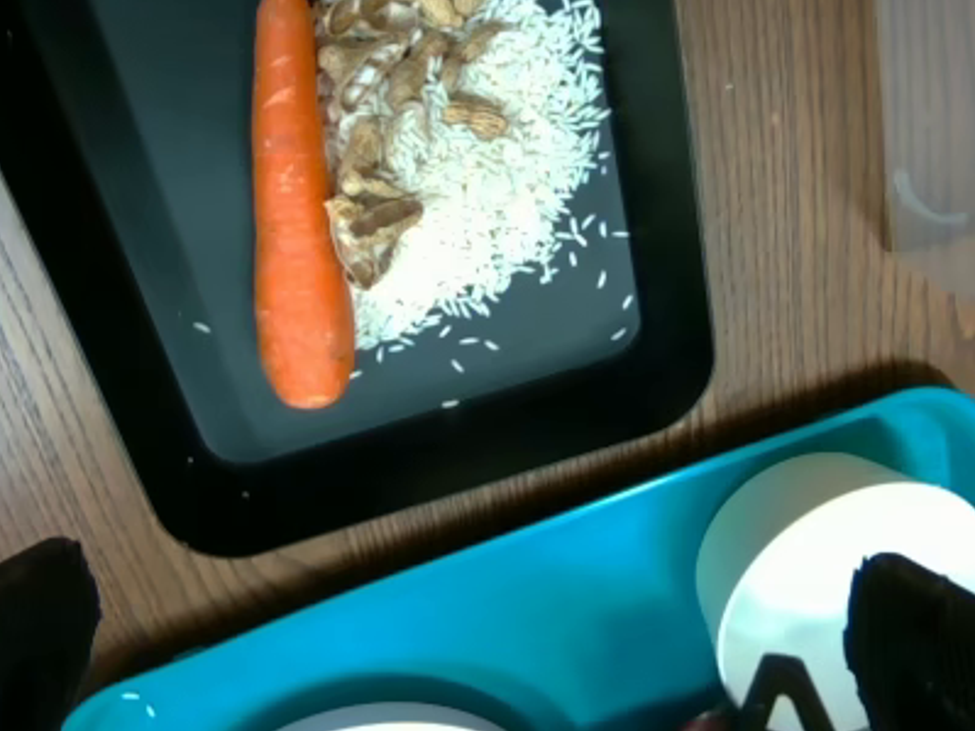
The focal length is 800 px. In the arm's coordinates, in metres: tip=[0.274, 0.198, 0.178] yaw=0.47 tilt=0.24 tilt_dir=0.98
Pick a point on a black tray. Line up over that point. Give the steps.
Black tray: at (155, 228)
Going straight down, the gripper lands at: (360, 242)
Error right in the image: about -0.064 m
Error up in the image: about 0.001 m
Image right, in the arm's axes = (cos(yaw), sin(yaw)) = (cos(0.47), sin(0.47)) = (0.892, 0.453)
Image up, in the arm's axes = (-sin(yaw), cos(yaw)) = (-0.453, 0.892)
Move = error right * image right + error up * image up = -0.064 * (0.892, 0.453) + 0.001 * (-0.453, 0.892) = (-0.058, -0.028) m
Goal = tip + move = (0.274, 0.198) + (-0.058, -0.028) = (0.216, 0.170) m
Distance to move = sqrt((-0.058)^2 + (-0.028)^2) = 0.064 m
Lined up to begin with (within 0.02 m)? 0.064 >= 0.02, so no
